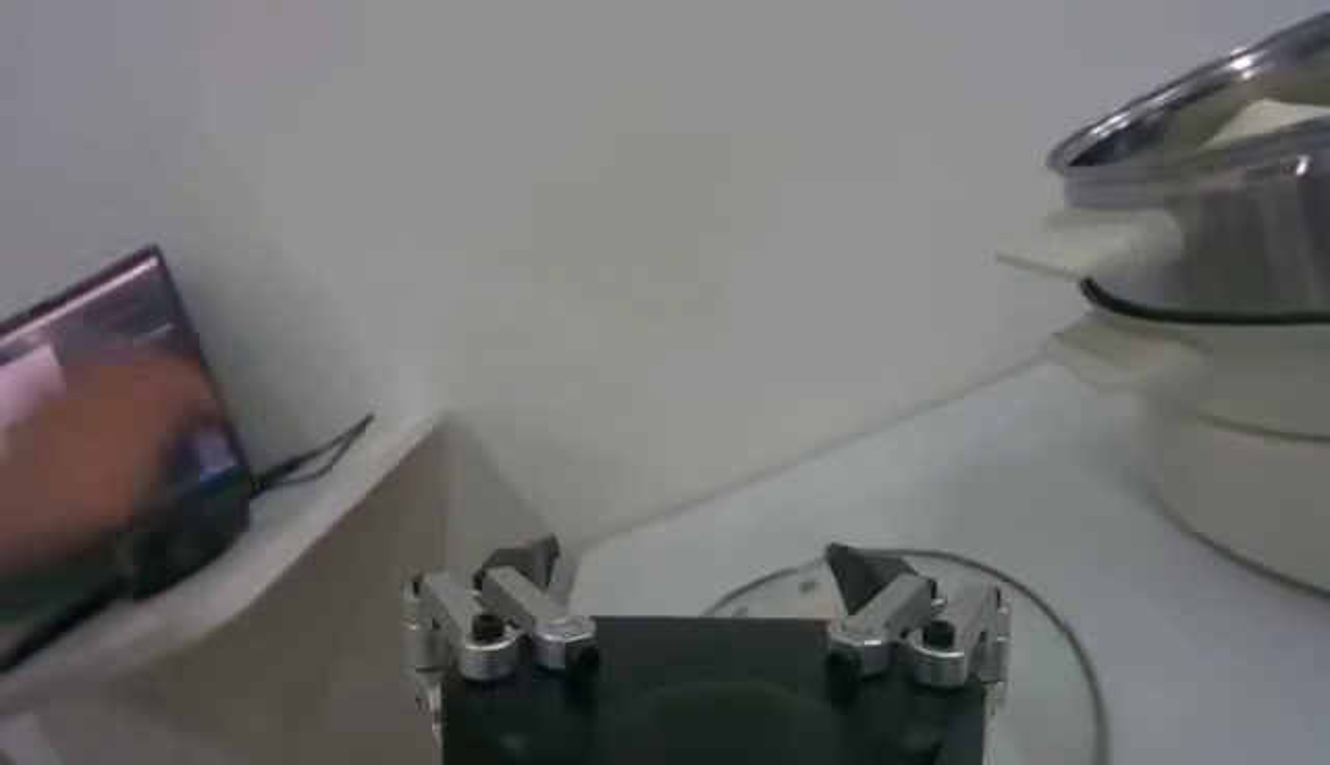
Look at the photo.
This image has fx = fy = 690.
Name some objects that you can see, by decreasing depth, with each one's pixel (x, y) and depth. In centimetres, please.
black monitor: [134, 304], 62.2 cm
white electric steamer pot: [1193, 227], 27.3 cm

